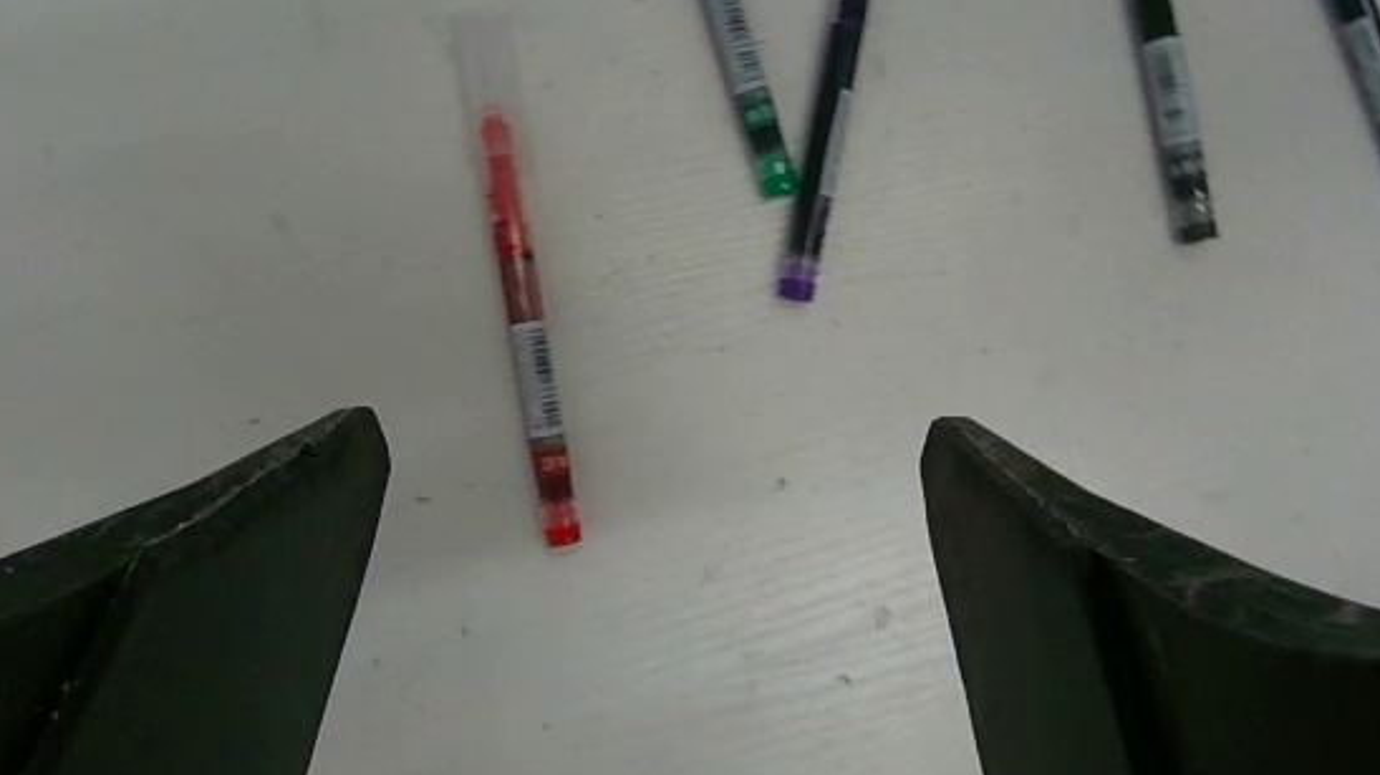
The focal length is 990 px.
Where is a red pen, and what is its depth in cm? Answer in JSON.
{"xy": [488, 69], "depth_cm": 26.1}
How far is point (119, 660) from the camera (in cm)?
8.3
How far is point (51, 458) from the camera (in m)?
0.249
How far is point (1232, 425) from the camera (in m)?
0.280
